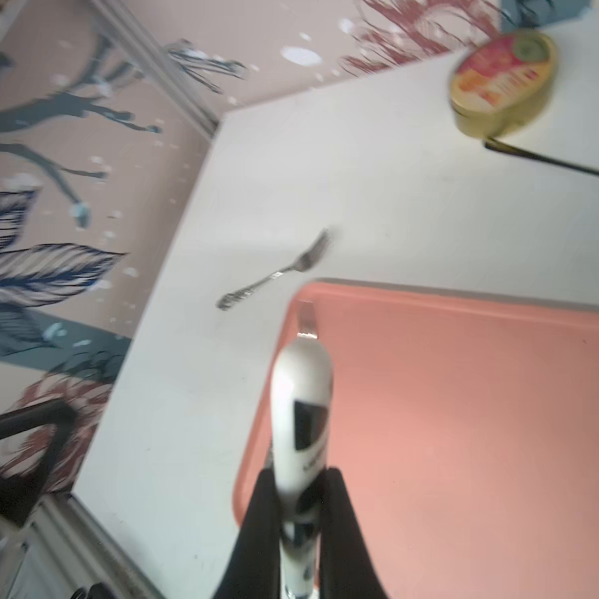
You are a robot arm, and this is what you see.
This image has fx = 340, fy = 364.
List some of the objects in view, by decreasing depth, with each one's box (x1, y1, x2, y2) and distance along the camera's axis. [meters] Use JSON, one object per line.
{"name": "silver fork", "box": [217, 229, 330, 310], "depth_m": 0.448}
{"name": "yellow oval tin", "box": [449, 29, 558, 138], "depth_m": 0.342}

